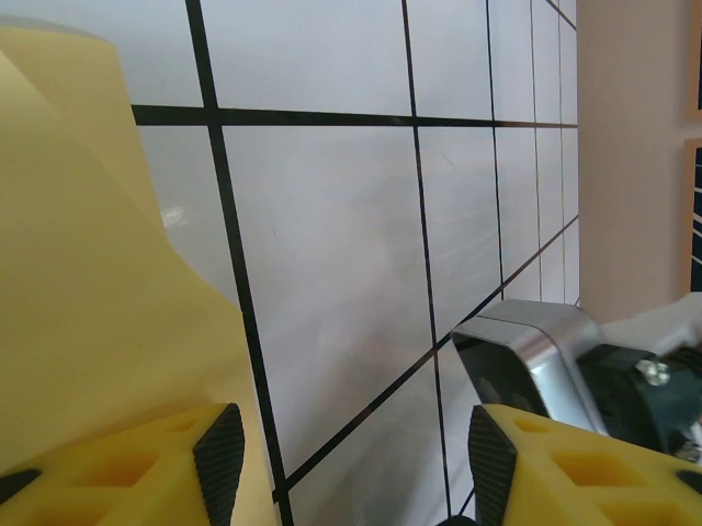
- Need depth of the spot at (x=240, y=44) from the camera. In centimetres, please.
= 10.5
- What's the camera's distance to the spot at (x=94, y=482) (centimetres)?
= 6.8
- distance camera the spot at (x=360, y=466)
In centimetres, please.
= 15.2
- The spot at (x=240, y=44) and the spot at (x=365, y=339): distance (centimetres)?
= 9.8
